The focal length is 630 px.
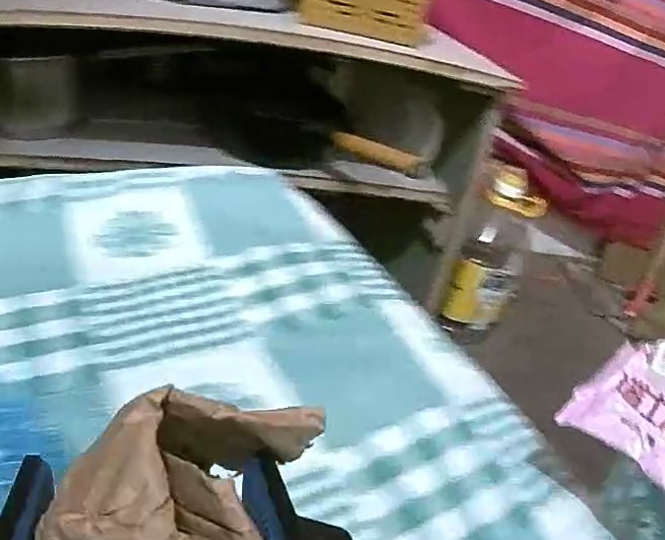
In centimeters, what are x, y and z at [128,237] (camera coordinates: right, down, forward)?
(-12.2, -2.1, 36.5)

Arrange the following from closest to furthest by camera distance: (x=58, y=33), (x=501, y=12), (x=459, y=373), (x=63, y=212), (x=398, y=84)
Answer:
(x=459, y=373)
(x=63, y=212)
(x=58, y=33)
(x=398, y=84)
(x=501, y=12)

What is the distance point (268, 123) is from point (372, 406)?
1.879ft

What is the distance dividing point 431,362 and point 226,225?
0.520 feet

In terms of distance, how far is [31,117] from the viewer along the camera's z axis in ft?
2.433

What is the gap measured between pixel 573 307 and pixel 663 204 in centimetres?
40.5

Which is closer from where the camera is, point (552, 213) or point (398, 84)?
point (398, 84)

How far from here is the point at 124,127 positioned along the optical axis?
831 mm

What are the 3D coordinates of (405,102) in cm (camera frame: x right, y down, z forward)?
(11.1, -23.3, 86.5)

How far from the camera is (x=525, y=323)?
54.39 inches

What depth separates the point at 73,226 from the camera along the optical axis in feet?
1.178

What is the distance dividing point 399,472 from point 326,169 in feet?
2.017

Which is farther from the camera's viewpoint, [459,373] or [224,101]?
[224,101]

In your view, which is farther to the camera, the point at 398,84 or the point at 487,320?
the point at 487,320

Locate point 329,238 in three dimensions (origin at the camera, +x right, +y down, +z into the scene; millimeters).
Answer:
(-1, -21, 420)

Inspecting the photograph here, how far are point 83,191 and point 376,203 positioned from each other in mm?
716

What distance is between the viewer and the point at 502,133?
130.2 centimetres

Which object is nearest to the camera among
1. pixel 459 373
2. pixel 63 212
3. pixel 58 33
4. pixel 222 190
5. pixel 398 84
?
pixel 459 373

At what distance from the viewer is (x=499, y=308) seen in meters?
1.227

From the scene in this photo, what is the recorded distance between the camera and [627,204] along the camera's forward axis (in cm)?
152.6

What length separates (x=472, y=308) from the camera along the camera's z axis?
1.186 m

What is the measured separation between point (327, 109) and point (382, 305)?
0.534 meters

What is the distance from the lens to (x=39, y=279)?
1.033 feet
